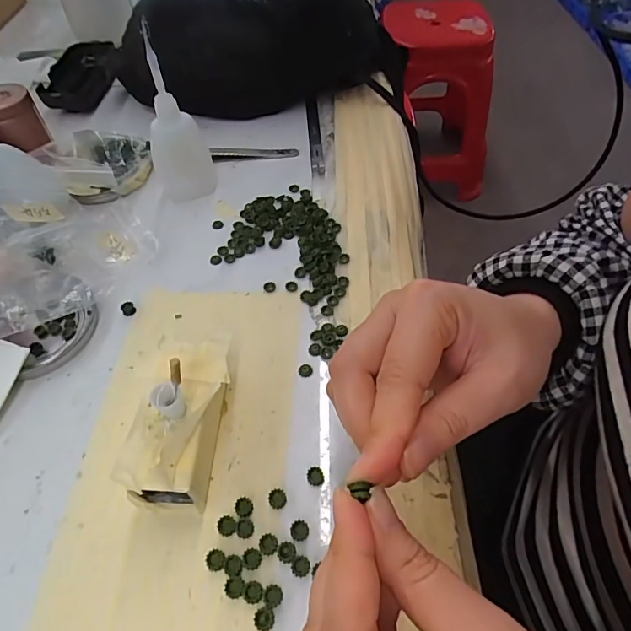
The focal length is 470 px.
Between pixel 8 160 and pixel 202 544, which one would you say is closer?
pixel 202 544

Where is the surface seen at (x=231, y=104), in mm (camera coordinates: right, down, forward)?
(-81, -203, 443)

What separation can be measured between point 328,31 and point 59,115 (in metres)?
0.278

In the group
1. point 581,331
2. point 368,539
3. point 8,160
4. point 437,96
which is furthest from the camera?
point 437,96

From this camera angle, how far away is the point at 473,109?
130.1 centimetres

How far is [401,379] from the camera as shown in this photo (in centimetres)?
18.0

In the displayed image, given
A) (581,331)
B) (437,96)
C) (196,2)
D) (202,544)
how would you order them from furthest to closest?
(437,96) > (196,2) > (581,331) > (202,544)

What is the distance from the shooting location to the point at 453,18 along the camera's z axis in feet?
4.144

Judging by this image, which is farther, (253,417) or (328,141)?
(328,141)

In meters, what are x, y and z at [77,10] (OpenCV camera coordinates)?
(-0.316, -0.404, 0.606)

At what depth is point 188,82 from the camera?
16.74 inches

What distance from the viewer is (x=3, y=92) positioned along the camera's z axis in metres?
0.369

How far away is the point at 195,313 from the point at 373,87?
298 millimetres

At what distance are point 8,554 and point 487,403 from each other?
0.773 feet

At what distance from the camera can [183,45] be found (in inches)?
16.09

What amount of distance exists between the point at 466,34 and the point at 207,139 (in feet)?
3.751

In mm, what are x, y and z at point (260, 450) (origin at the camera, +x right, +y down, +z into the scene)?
(-30, 73, 259)

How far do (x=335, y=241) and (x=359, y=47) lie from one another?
0.234 m

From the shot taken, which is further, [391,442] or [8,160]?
[8,160]

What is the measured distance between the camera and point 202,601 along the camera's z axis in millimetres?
219

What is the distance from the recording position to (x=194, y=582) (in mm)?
223

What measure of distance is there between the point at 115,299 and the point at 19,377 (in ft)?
0.237

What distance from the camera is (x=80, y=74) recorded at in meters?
0.504
